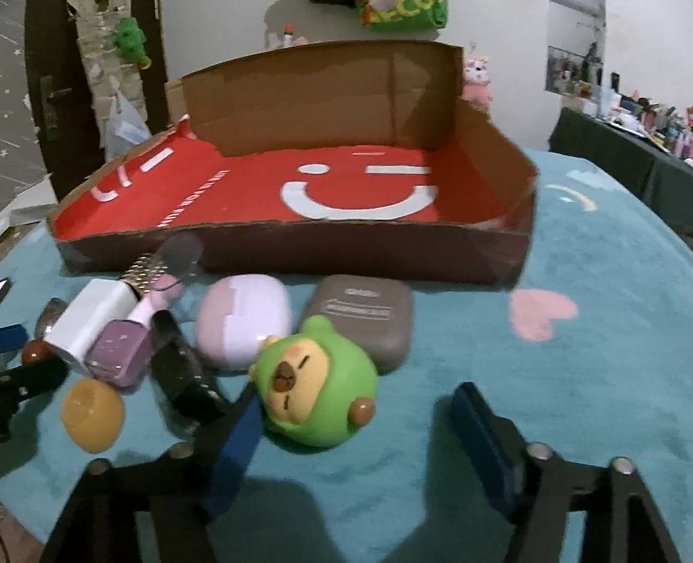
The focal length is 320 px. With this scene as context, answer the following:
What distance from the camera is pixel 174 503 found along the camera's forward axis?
49mm

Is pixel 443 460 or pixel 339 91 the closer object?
pixel 443 460

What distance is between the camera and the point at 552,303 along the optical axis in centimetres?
15.4

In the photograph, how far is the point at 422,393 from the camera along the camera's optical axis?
12.1 centimetres

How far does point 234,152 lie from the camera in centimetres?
39.9

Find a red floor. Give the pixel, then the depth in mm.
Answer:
[337, 187], 279 mm

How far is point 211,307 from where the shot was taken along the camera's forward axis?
5.41 inches

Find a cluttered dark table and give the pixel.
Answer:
(670, 162)

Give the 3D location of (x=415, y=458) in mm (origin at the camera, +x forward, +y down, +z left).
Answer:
(100, 63, -24)

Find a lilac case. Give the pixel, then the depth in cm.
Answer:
(241, 320), 13.1 cm

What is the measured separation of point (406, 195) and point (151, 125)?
1.489 metres

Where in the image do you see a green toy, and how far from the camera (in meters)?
(314, 386), 0.093 meters

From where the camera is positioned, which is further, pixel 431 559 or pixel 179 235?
pixel 179 235

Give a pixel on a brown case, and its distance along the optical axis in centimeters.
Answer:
[366, 318], 13.4 centimeters

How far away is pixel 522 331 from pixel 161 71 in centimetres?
176.2

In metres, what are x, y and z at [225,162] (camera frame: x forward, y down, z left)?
(0.385, -0.160, 0.161)

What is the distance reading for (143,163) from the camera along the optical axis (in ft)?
0.997

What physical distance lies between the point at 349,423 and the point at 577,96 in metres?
1.530

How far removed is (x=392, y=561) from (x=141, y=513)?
9.6 centimetres

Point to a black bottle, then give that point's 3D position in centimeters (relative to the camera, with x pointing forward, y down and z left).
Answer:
(179,369), at (10.1, 3.1, 6.1)

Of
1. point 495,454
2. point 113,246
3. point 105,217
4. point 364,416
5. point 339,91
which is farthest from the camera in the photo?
point 339,91

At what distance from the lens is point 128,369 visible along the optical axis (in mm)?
123

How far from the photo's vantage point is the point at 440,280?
17.5 centimetres
